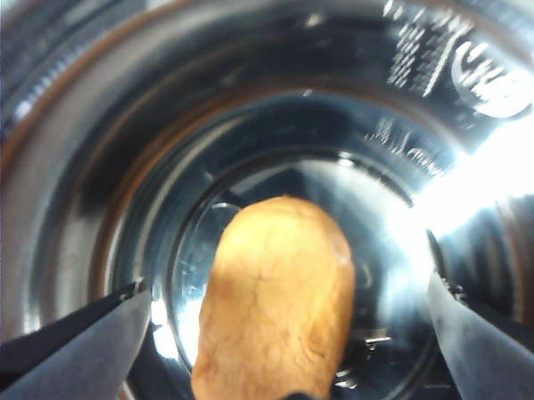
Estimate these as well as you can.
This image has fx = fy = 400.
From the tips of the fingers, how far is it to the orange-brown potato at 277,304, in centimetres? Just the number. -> 0.8
